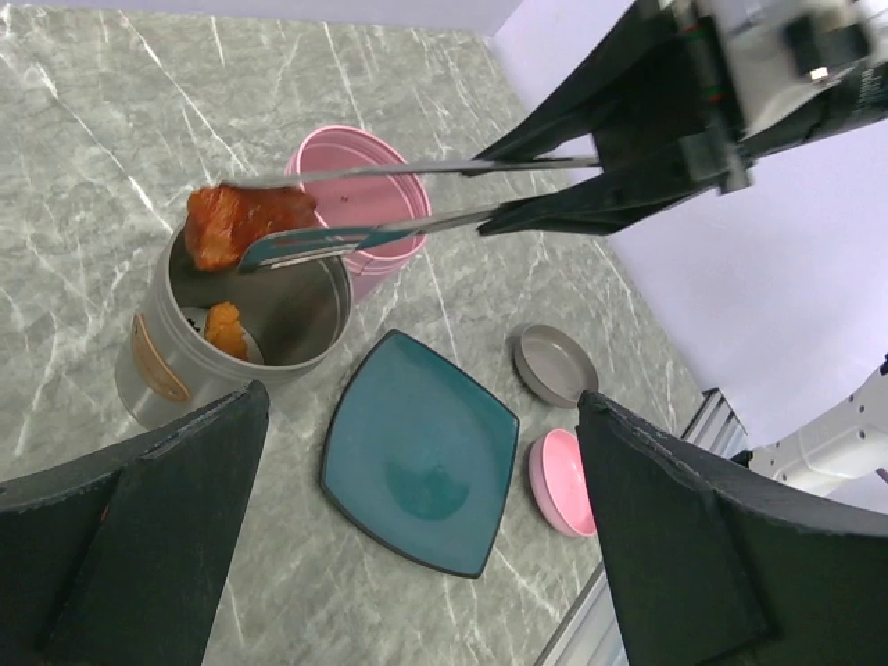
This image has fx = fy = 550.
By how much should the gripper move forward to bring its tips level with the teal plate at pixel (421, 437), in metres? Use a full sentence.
Only counting the approach direction, the teal plate at pixel (421, 437) is forward of the fingertip plane by 0.160 m.
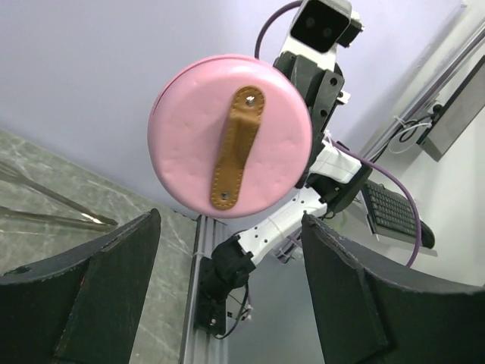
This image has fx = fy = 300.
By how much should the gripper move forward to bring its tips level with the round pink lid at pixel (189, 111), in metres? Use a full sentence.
Only counting the approach direction, the round pink lid at pixel (189, 111) is forward of the fingertip plane by 0.058 m.
